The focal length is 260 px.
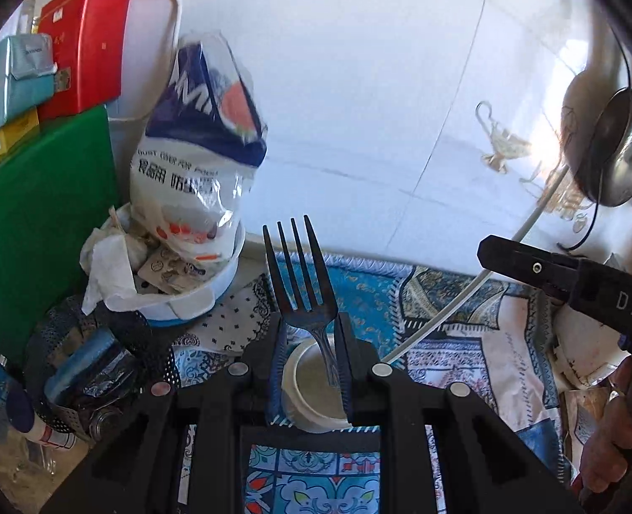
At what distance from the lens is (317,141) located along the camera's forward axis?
0.926 ft

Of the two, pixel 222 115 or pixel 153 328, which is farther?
pixel 153 328

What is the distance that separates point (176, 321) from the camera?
0.791 ft

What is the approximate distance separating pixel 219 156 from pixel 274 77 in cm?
12.3

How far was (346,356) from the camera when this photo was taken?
0.088 m

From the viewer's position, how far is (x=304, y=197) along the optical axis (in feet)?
1.105

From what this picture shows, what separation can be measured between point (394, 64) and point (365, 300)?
1.089 feet

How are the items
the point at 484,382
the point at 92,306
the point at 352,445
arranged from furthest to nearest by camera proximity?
the point at 484,382, the point at 352,445, the point at 92,306

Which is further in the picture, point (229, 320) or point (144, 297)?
point (229, 320)

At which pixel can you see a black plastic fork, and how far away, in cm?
(310, 317), 11.8 cm

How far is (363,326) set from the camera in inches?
14.25

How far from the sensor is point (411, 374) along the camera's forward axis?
31.6 centimetres

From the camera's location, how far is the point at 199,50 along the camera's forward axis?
0.443 feet

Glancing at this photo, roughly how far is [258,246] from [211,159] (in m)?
0.199

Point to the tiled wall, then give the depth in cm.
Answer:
(352, 111), 25.3 cm

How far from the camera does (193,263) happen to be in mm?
254

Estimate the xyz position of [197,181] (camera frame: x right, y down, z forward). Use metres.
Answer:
(-0.104, -0.066, 0.202)

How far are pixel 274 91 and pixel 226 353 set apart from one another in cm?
30.4

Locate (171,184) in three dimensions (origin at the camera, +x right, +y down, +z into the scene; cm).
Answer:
(-13.0, -6.6, 20.0)
